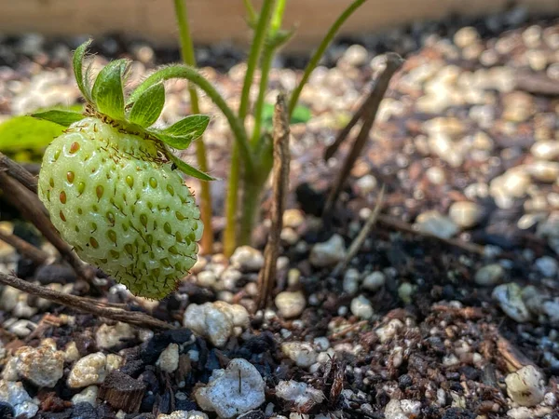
How far apart, point to point, are the green leaf near [80, 69] and the wood stick near [276, 200]?
a: 1.6 inches
b: 0.4 inches
c: 0.8 inches
Answer: a
what depth is the wood stick near [276, 200] at
a: 6.1 inches
b: 2.8 inches
Answer: a
distance from the small stone near [215, 320] to the strawberry calyx near [130, 109]?
a: 0.8 inches
b: 1.6 inches
Answer: b
Estimate the distance between the camera and the small stone near [215, 320].
a: 6.0 inches
b: 11.5 inches
Answer: a
Checking: how far is the unripe green strawberry near [123, 183] from my camera right now?
a: 3.2 inches
b: 7.7 inches
c: 5.0 inches
Answer: c
Quick one: depth of the surface at [422, 236]?
a: 10.7 inches
b: 7.2 inches
Answer: b
So how far away from us is the strawberry calyx in this picture?
a: 15.7 inches
b: 5.1 inches
c: 10.8 inches
d: 7.4 inches
Answer: b
